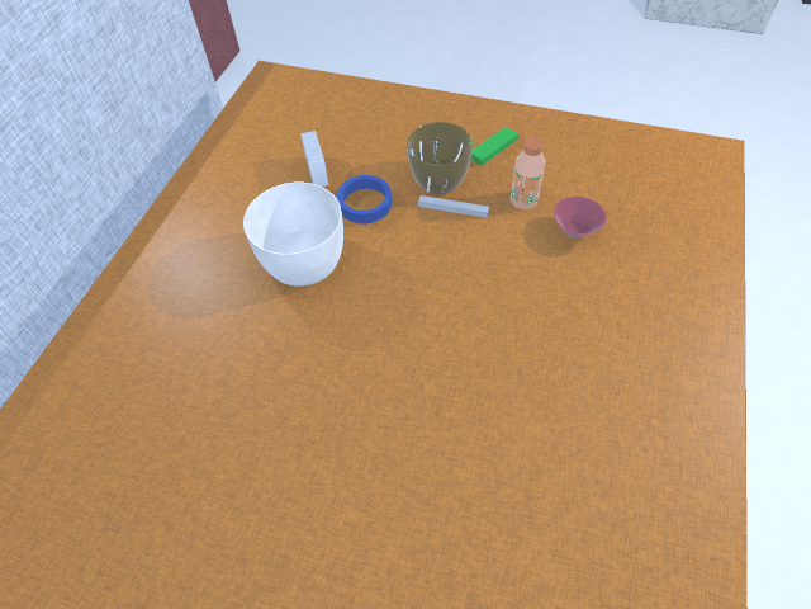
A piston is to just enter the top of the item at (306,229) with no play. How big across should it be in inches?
5.8
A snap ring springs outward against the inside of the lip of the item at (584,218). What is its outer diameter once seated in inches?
3.2
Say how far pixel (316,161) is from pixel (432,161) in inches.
8.5
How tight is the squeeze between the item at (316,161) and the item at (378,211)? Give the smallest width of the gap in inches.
1.4
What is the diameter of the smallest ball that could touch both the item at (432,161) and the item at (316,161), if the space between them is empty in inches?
5.7
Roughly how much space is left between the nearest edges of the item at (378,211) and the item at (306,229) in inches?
1.5
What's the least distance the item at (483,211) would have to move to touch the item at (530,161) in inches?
1.8
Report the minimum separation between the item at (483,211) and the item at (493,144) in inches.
4.3
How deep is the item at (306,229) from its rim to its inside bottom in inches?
3.8
